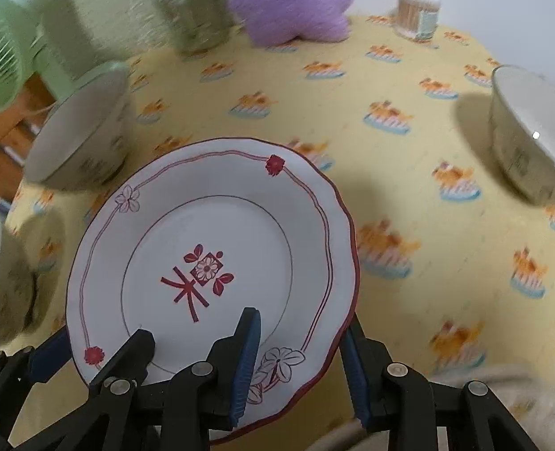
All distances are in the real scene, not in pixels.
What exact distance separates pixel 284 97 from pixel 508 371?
0.260 meters

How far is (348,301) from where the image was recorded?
10.5 centimetres

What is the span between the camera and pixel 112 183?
0.221 m

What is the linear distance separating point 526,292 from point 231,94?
30.0 centimetres

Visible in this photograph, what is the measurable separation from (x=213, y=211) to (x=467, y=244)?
16.8 cm

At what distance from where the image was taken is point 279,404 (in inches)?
3.89

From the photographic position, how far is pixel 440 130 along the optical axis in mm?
192

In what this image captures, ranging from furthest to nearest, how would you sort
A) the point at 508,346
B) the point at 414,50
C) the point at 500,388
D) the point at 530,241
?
the point at 414,50 → the point at 530,241 → the point at 508,346 → the point at 500,388

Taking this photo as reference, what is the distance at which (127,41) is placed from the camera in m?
0.334

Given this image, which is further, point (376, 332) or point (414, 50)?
point (414, 50)

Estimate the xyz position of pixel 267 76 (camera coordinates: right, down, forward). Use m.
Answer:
(-0.012, -0.152, 0.250)

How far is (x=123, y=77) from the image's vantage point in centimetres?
18.1

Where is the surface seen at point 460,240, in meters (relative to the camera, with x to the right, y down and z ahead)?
(0.119, 0.008, 0.150)

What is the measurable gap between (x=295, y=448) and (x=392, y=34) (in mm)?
434

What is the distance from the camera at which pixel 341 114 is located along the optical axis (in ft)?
0.692

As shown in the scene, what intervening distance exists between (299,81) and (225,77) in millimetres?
82

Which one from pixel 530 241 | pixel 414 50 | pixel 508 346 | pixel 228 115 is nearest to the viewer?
pixel 508 346

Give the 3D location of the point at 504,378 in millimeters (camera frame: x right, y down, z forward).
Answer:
(108, 72, 82)

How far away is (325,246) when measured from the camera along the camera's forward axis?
0.417ft

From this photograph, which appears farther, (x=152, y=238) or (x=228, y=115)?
(x=228, y=115)

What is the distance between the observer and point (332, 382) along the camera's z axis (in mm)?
129

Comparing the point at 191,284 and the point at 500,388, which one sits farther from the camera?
the point at 191,284

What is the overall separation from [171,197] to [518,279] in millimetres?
246
